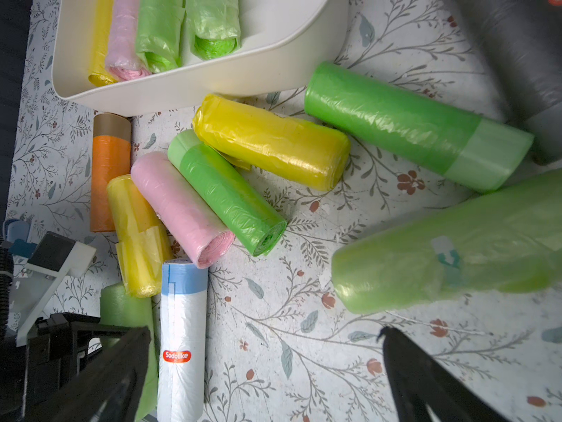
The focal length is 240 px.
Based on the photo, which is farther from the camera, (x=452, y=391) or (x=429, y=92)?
(x=429, y=92)

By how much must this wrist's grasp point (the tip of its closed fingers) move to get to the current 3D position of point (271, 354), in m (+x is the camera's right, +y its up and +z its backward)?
(-0.005, -0.081, -0.137)

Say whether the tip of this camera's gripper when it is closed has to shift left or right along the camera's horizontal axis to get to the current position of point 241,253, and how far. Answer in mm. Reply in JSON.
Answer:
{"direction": "left", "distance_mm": 38}

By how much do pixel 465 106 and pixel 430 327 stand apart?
161 millimetres

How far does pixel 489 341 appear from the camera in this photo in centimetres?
17.6

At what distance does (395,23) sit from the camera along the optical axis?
0.699 ft

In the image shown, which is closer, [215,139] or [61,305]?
[215,139]

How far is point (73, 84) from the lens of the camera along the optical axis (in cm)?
29.4

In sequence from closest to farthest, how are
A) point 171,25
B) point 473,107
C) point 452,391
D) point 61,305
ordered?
1. point 452,391
2. point 473,107
3. point 171,25
4. point 61,305

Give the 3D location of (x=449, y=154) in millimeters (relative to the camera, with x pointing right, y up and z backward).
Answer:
(111, 35, -163)

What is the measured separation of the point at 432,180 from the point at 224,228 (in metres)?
0.181

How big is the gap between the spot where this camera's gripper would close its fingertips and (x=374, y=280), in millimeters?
93

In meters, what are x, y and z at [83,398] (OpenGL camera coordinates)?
(-0.054, -0.047, -0.061)

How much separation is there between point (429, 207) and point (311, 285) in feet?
0.379

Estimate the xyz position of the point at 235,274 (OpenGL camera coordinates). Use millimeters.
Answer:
(-50, -63, -254)

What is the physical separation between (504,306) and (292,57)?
0.741 ft

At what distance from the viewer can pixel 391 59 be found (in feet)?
0.697

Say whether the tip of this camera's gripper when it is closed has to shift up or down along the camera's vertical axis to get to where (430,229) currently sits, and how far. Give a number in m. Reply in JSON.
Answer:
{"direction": "up", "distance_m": 0.038}

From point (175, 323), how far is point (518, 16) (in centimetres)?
34.0

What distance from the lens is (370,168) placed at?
213mm

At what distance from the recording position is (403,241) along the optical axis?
6.37 inches

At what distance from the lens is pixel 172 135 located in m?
0.305

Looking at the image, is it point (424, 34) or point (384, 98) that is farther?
point (424, 34)

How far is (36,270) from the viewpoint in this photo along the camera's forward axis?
0.207 m

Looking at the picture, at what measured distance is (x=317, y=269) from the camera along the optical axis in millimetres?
223

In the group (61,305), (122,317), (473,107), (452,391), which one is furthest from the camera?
(61,305)

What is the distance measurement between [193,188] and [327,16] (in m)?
0.183
